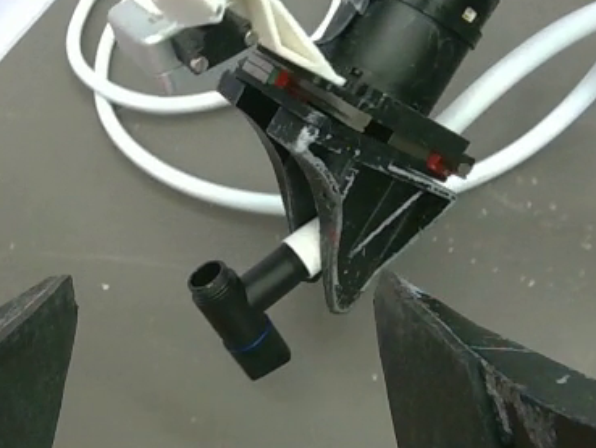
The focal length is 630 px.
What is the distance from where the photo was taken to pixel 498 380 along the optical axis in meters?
0.090

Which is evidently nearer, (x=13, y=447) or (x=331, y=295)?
(x=13, y=447)

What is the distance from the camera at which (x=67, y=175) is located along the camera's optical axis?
1.766ft

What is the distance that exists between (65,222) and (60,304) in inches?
15.87

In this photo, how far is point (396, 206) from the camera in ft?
0.938

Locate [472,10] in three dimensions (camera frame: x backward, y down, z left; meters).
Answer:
(-0.249, -0.082, -0.066)

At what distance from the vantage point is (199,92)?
545 millimetres

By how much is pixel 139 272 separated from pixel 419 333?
14.99 inches

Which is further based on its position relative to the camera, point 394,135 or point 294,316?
point 294,316

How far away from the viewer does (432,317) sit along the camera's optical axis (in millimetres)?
115

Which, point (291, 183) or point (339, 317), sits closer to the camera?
point (291, 183)

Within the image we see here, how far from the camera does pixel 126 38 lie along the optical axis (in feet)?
0.672

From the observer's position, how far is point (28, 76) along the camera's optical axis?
2.049ft

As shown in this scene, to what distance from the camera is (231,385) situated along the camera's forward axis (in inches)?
16.08

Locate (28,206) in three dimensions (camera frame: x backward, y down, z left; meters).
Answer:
(-0.529, -0.015, 0.237)

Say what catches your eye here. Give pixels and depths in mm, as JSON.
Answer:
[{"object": "connector", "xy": [239, 314], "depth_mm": 285}]

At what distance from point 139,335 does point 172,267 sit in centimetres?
5.6

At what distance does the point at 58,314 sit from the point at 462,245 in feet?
1.098
